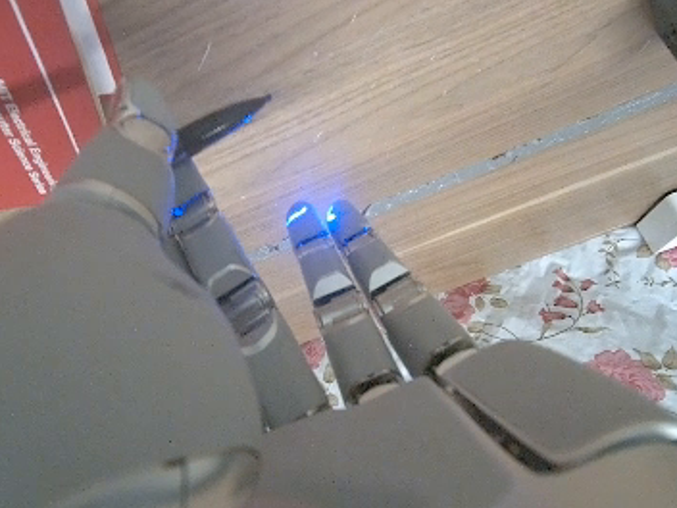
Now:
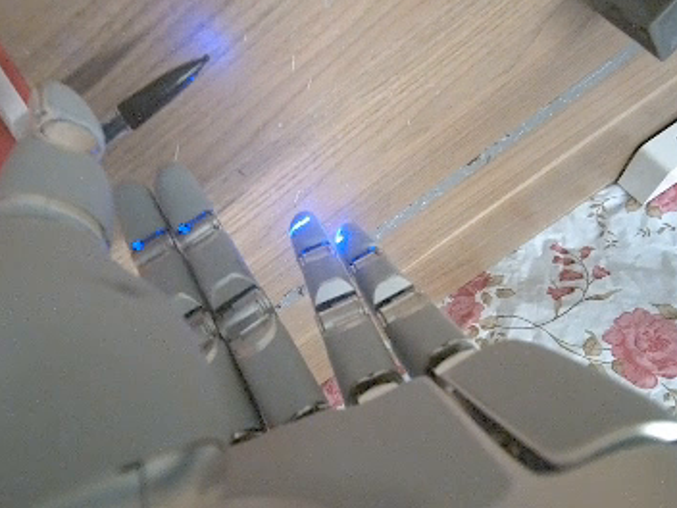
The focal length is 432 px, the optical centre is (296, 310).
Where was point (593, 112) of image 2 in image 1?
[629, 142]
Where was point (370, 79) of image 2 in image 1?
[415, 34]
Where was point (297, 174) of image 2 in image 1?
[322, 112]
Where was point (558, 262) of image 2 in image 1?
[558, 287]
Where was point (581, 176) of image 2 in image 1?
[603, 207]
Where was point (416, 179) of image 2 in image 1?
[438, 157]
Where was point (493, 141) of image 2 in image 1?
[523, 141]
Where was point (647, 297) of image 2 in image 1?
[632, 341]
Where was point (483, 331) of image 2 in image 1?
[473, 334]
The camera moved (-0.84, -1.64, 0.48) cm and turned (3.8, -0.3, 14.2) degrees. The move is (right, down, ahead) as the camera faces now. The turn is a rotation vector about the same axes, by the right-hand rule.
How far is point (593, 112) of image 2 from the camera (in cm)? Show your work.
Same point in image 1: (629, 142)
Lens distortion: small, but non-square pixels can throw off triangulation
Depth ≈ 38.4 cm
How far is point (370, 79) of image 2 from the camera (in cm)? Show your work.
Same point in image 1: (415, 34)
Lens distortion: small, but non-square pixels can throw off triangulation
Depth ≈ 22.8 cm
